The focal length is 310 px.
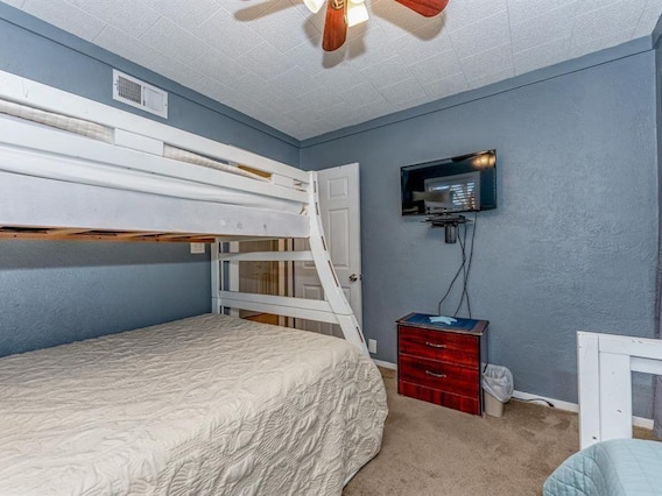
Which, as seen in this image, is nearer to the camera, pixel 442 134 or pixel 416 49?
pixel 416 49

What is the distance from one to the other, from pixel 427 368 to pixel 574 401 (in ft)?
3.28

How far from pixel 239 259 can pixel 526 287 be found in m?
2.21

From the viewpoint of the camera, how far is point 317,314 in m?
1.96

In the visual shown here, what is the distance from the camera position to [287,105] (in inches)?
109

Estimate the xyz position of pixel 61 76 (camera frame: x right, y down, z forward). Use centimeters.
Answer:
(-162, -103, 184)

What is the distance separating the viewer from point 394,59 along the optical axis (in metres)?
2.16

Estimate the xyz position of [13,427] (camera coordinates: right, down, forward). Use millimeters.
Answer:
(-918, 520, 882)

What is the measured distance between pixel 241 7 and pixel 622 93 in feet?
7.96

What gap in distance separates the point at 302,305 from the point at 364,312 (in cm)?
127

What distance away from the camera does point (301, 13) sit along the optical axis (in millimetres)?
1718

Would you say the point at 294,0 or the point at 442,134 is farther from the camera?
the point at 442,134

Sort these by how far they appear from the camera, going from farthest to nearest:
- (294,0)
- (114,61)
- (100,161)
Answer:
(114,61)
(294,0)
(100,161)

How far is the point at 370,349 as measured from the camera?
313 cm

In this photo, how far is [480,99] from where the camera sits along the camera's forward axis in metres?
2.58

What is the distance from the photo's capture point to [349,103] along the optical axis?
9.05 ft

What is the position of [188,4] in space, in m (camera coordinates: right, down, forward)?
(-0.75, -1.28, 1.62)

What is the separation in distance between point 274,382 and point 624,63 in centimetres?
287

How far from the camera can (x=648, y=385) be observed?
204cm

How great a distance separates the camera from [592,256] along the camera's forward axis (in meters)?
2.19

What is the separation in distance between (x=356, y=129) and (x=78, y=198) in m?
2.70

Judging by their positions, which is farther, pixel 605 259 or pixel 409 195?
pixel 409 195

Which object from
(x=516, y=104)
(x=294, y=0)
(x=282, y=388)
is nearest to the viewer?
(x=282, y=388)
